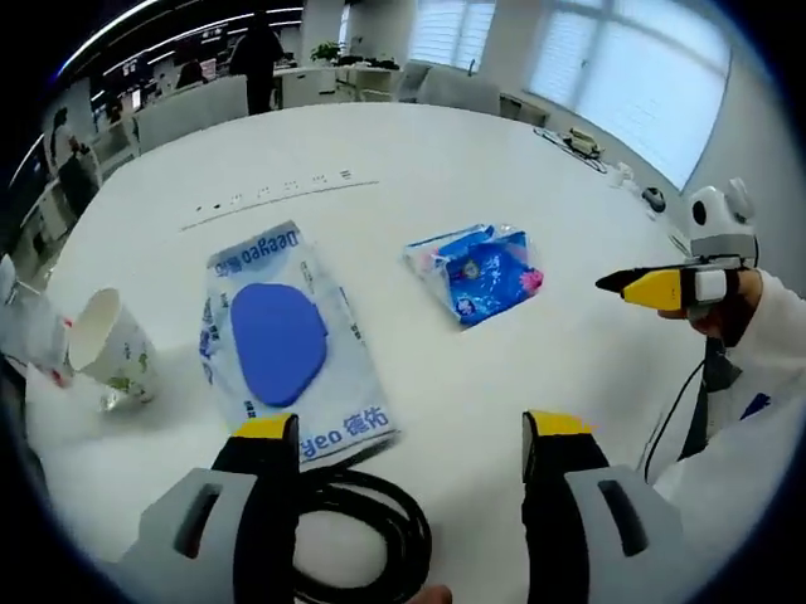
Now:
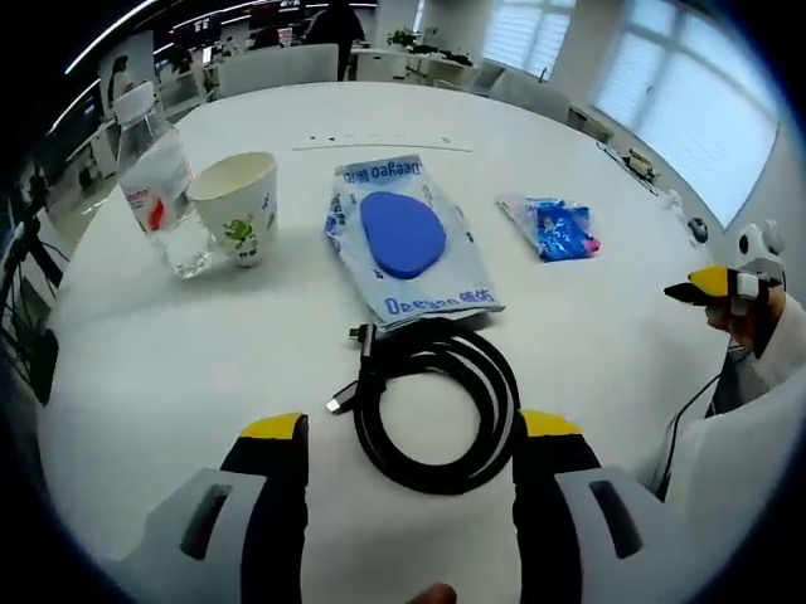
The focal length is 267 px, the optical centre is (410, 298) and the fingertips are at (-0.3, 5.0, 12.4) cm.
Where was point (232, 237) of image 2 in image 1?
[117, 387]
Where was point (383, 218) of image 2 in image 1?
[254, 325]
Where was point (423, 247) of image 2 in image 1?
[299, 360]
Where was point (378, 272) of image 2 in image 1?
[250, 406]
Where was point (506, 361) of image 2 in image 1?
[409, 495]
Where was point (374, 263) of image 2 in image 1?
[247, 392]
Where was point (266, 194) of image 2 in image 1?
[124, 344]
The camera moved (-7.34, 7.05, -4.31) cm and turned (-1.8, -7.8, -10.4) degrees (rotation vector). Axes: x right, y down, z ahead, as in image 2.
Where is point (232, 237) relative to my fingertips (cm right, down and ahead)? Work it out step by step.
Same point in image 1: (117, 387)
Lens distortion: too large to triangulate
Depth by eye ≈ 16.4 cm
Right of the camera ≈ -13.5 cm
Down from the camera ≈ -4.6 cm
Offset = (right, down, depth) − fingertips = (-13.5, -4.6, 16.4) − (-0.3, 5.0, 12.4) = (-13.2, -9.6, 4.0) cm
Between the fingers? no
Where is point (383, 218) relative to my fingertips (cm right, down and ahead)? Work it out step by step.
Same point in image 1: (254, 325)
Lens distortion: too large to triangulate
Depth by eye ≈ 24.1 cm
Right of the camera ≈ -2.6 cm
Down from the camera ≈ -7.5 cm
Offset = (right, down, depth) − fingertips = (-2.6, -7.5, 24.1) − (-0.3, 5.0, 12.4) = (-2.3, -12.5, 11.7) cm
Between the fingers? no
